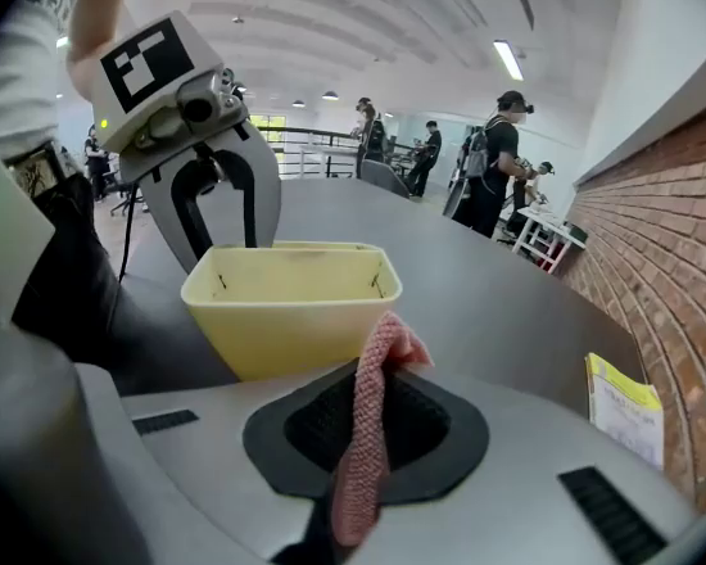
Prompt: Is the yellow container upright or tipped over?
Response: It is upright, with its open top facing up.

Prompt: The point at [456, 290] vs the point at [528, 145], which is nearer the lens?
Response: The point at [456, 290].

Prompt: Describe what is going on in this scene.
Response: A gripper is being used at a dark table in a large, bright room with a brick wall on the right. Another gripper with a black and white marker on it is near the table's far side. Several people in dark clothes are standing in the background, some near other tables.

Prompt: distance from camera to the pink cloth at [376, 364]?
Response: 8.8 centimeters.

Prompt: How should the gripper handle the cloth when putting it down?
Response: Lower it gently and let go only once it is over the spot where it should land.

